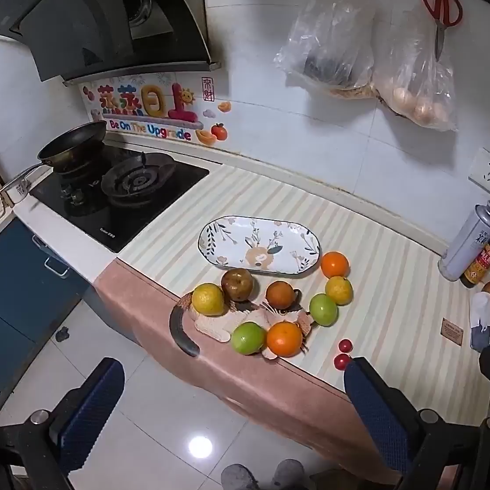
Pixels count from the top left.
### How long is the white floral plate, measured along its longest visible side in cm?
28.0

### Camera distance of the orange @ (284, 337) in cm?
45.8

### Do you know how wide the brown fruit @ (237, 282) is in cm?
5.9

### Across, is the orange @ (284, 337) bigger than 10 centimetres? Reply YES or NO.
NO

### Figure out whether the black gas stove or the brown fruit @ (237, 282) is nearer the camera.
brown fruit

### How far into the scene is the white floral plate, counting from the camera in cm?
62.8

